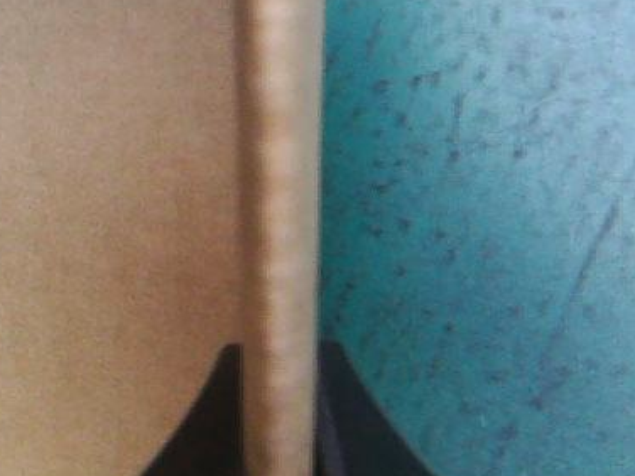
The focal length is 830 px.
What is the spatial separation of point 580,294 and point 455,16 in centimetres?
7.6

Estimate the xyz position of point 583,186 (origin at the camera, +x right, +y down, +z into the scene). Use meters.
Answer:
(0.065, -0.013, 0.209)

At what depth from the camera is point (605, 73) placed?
206 millimetres

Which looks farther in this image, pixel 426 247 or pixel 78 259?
pixel 426 247

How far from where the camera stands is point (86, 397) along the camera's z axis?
187 mm

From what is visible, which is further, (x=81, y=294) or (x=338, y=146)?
(x=338, y=146)

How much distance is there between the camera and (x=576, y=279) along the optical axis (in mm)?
210

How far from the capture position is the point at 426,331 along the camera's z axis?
0.218 metres

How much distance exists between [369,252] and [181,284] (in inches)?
2.39

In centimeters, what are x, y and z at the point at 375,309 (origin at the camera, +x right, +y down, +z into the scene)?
(1.5, 1.9, 22.0)

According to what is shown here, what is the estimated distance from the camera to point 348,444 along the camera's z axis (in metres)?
0.091

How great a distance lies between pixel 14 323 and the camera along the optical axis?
183mm

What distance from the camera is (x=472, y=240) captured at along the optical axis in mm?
215

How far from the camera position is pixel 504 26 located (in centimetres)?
21.0

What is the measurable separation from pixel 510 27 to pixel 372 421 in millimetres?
140

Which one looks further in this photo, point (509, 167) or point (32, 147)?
point (509, 167)

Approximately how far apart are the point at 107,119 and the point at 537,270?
0.112 metres

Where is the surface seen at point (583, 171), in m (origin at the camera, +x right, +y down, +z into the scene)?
(0.065, -0.017, 0.209)

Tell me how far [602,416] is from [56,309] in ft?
0.432

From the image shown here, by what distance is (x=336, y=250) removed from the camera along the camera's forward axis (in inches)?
8.73

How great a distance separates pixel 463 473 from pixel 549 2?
0.393ft
